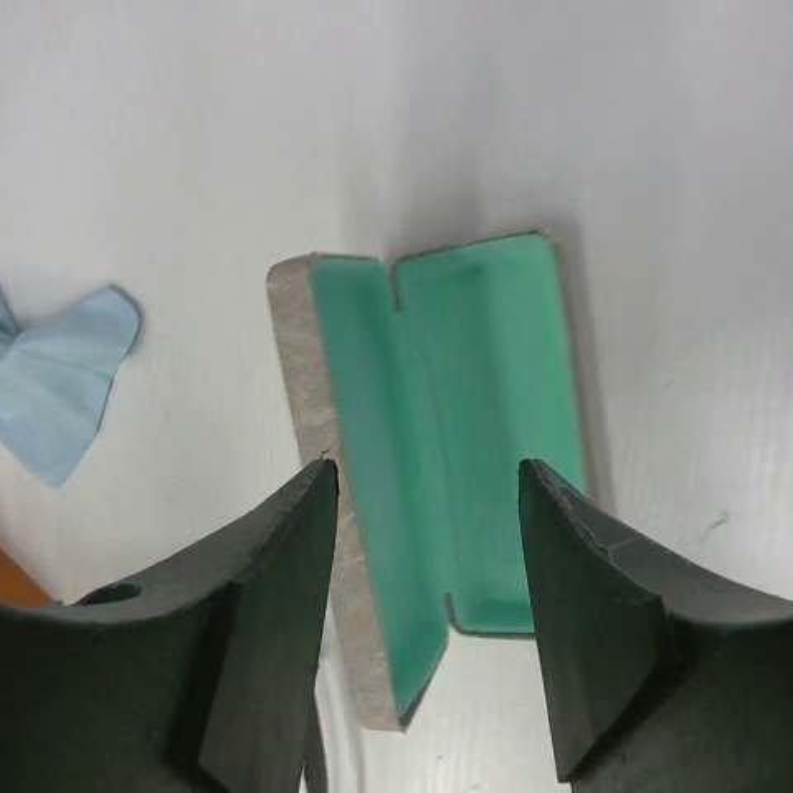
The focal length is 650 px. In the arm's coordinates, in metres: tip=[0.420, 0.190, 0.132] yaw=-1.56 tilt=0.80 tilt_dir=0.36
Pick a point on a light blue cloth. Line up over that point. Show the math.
Light blue cloth: pixel (37, 380)
Where the gripper would land: (524, 400)
Error right in the image ≈ -0.245 m
Error up in the image ≈ -0.001 m
Image right, in the arm's axes = (cos(yaw), sin(yaw)) = (cos(-1.56), sin(-1.56)) = (0.011, -1.000)
Image up, in the arm's axes = (-sin(yaw), cos(yaw)) = (1.000, 0.011)
Move = error right · image right + error up · image up = -0.245 · (0.011, -1.000) + (-0.001) · (1.000, 0.011) = (-0.004, 0.245) m
Goal = tip + move = (0.420, 0.190) + (-0.004, 0.245) = (0.416, 0.435) m
Length of the move = √((-0.004)² + 0.245²) = 0.245 m
Lined up before moving (within 0.02 m)? 0.245 ≥ 0.02, so no
